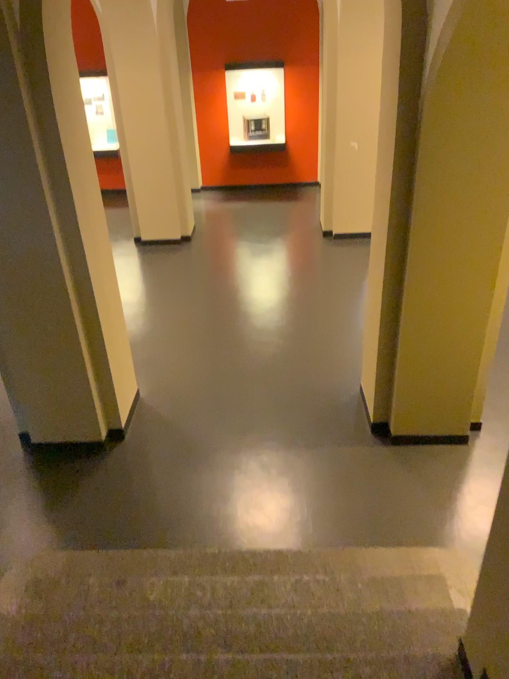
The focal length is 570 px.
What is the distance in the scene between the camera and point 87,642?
249 cm

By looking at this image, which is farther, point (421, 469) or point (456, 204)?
point (421, 469)

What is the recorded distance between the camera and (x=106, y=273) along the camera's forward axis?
4.05 meters

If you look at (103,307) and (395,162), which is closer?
(395,162)

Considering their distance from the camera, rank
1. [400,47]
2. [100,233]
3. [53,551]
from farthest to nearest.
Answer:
[100,233] → [53,551] → [400,47]

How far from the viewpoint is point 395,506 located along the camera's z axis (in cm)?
369

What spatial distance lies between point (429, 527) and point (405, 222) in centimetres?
191

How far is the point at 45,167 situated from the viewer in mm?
3281

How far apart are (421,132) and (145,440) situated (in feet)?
9.58

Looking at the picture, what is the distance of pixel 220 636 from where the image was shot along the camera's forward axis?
98.5 inches

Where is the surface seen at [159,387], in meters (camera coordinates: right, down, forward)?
(-0.83, 0.49, 5.00)

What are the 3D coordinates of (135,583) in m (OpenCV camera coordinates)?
(-0.63, 1.34, 3.02)

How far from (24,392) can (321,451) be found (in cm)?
219

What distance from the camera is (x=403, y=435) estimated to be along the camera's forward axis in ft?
13.5

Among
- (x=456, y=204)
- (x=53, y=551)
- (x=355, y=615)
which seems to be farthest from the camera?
(x=53, y=551)

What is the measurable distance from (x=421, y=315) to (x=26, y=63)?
270cm

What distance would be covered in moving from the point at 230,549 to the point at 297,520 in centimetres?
48

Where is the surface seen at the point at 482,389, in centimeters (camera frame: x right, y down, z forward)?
(160, 40, 396)

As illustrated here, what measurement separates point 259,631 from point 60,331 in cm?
222

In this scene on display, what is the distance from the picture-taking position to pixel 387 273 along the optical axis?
368cm

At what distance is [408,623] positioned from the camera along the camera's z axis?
8.36 feet

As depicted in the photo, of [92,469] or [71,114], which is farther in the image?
[92,469]

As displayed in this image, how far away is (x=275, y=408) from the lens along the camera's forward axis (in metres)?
4.68
